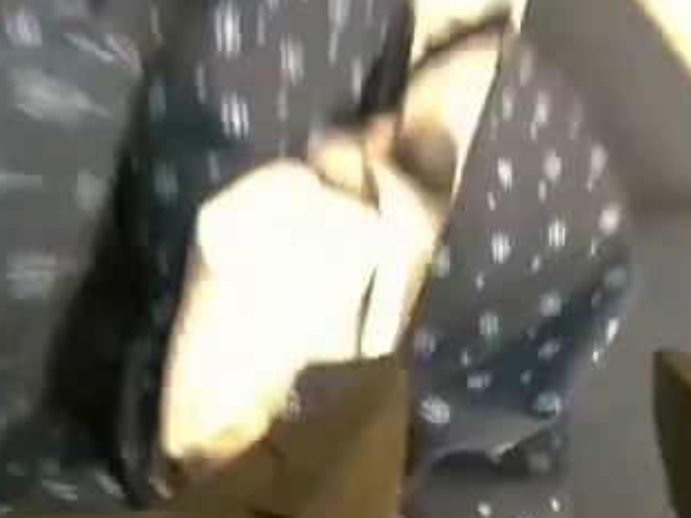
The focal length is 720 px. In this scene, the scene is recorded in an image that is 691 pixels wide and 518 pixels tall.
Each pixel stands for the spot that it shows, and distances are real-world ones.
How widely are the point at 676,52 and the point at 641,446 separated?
0.14m

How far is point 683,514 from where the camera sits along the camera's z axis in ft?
0.29

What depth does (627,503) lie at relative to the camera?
22.6cm

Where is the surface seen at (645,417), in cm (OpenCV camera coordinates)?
(10.5, 5.6, 23.7)

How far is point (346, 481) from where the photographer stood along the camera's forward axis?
0.07 metres

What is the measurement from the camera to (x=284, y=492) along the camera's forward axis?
0.07 m

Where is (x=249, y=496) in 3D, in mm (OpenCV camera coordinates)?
(-8, 21, 65)

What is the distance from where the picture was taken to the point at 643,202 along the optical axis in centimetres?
27.2

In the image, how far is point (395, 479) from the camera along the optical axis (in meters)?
0.10

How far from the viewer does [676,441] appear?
89 millimetres

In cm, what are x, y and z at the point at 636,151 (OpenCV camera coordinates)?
(11.2, -4.1, 26.1)

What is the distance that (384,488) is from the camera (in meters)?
0.09

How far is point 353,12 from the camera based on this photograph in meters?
0.19
